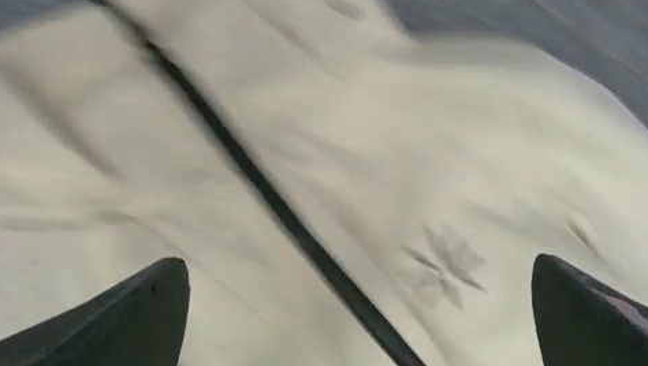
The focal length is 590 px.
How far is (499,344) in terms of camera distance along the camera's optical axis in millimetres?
393

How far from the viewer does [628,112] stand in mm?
414

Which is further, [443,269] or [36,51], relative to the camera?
[443,269]

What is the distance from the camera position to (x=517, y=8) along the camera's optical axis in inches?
16.40

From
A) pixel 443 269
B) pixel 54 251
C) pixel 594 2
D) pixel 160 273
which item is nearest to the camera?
pixel 160 273

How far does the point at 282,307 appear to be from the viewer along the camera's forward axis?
33.3 cm

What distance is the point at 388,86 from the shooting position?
1.174ft

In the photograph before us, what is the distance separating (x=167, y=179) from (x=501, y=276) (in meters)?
0.22

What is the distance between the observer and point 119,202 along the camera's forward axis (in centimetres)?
31.2

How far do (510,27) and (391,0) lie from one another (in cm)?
9.9

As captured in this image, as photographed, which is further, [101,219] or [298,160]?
[298,160]

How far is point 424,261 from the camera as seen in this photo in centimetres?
37.1

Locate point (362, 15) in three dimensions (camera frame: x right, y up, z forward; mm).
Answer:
(24, 100, 356)

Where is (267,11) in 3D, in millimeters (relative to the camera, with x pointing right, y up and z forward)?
(-32, 98, 344)

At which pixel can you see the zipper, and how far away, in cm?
(239,155), 33.1 cm

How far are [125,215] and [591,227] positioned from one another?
30.4cm

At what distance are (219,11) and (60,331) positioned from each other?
0.27 meters

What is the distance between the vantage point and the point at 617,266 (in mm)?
408
